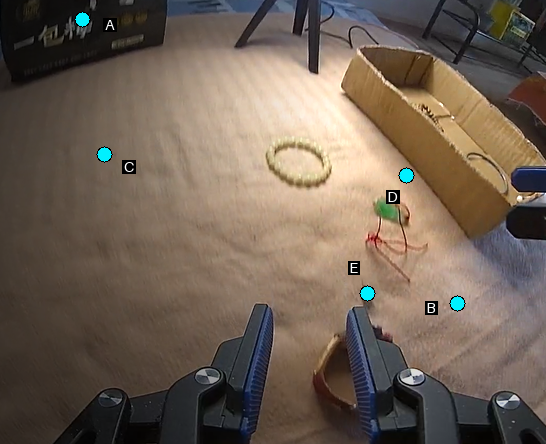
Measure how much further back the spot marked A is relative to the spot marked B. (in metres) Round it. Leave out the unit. 0.07
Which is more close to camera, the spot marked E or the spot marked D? spot marked E
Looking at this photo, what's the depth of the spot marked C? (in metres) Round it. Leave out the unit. 0.26
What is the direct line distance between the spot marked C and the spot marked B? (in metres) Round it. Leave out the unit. 0.34
